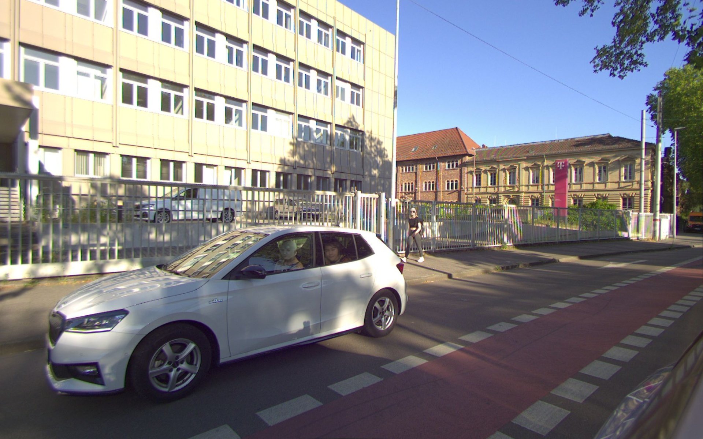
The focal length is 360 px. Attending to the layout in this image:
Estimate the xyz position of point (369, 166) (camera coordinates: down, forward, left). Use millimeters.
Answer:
(-5237, 40243, -2579)

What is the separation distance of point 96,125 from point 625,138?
58.0 metres

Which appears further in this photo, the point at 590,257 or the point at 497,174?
the point at 497,174

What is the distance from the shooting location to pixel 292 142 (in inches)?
1287

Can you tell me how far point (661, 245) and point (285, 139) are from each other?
2716 centimetres

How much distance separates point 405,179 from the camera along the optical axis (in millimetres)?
69871

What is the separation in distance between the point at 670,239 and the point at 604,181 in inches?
1044

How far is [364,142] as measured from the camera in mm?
39385

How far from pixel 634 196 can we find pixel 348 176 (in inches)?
1673

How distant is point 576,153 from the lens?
4989 centimetres

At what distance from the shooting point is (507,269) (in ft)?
35.3

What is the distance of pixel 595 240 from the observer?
21.5m

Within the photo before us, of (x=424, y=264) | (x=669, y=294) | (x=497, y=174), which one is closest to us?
(x=669, y=294)

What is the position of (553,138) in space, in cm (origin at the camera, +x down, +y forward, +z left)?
(-1150, 5606, -3185)

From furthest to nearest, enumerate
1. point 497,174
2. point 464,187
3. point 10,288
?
1. point 464,187
2. point 497,174
3. point 10,288

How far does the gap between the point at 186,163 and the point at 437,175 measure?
4802cm

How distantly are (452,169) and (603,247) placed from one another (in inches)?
1852

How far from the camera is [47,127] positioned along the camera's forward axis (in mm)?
20445

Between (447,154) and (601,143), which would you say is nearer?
(601,143)

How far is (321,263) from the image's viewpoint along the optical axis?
4944mm

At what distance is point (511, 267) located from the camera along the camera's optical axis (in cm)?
1151

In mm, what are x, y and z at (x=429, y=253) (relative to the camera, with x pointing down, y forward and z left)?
(1318, 12947, -2943)
